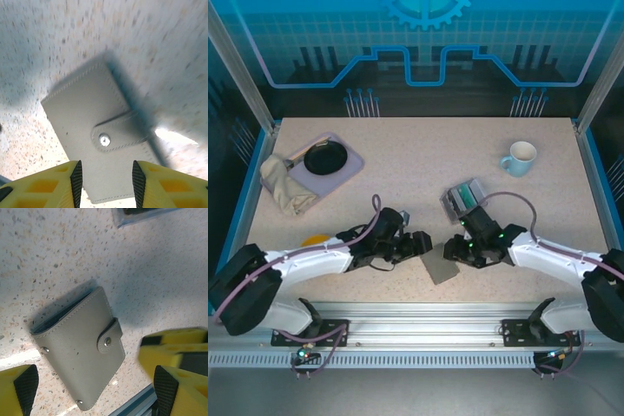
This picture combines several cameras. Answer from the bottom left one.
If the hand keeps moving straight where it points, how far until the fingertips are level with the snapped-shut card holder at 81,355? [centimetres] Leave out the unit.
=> 5.1
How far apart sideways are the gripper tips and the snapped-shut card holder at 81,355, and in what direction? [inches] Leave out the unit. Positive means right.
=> -0.5
